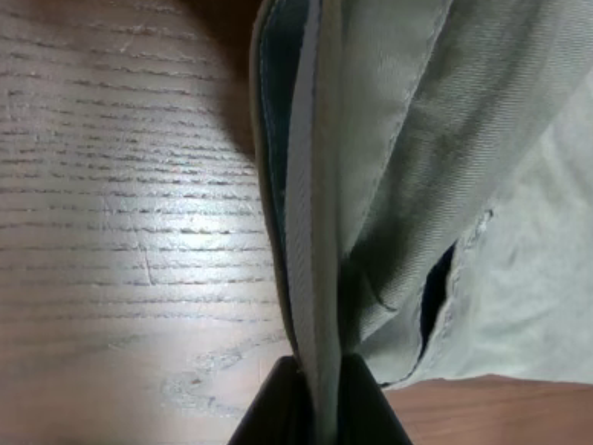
Operator: If you measured from the camera, would point [500, 326] or point [477, 124] be closer? Use a full sentence.
Robot: For point [500, 326] versus point [477, 124], closer to the camera is point [477, 124].
Operator: Please report the distance between the lens and point [508, 399]. [mm] Use a full sentence.
Robot: The z-distance from the camera to point [508, 399] is 287 mm.
Operator: What's the depth to point [277, 58]? [mm] Use a full sentence.
Robot: From the lens, point [277, 58] is about 120 mm away.
Operator: Would you say point [115, 432] is behind point [210, 113], depth-wise, from the camera's view? (Y/N)
Robot: Y
Operator: the depth at point [17, 150]? [mm] Use a full sentence.
Robot: Along the camera's viewing axis, point [17, 150] is 127 mm out.
